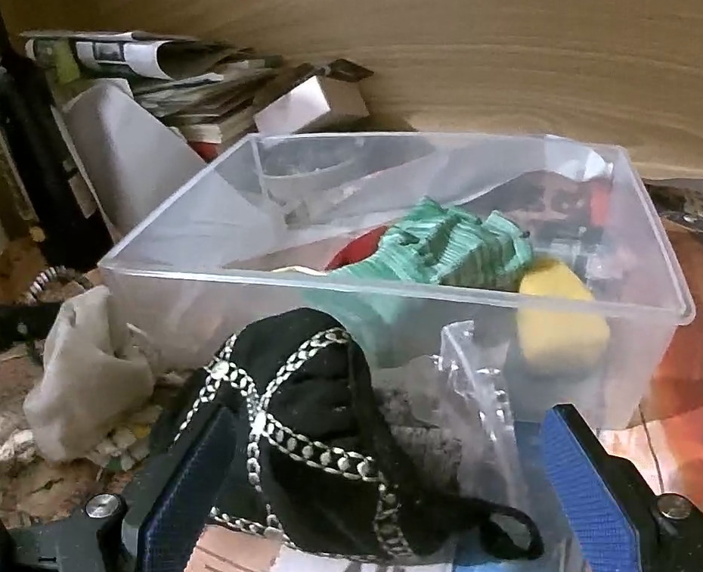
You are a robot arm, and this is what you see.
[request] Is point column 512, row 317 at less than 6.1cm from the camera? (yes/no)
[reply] No.
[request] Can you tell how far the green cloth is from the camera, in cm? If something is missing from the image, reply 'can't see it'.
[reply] 21.9cm.
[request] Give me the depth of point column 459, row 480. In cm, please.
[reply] 13.7cm.
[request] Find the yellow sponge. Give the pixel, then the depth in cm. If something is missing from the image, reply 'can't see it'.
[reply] column 560, row 321, 14.6cm
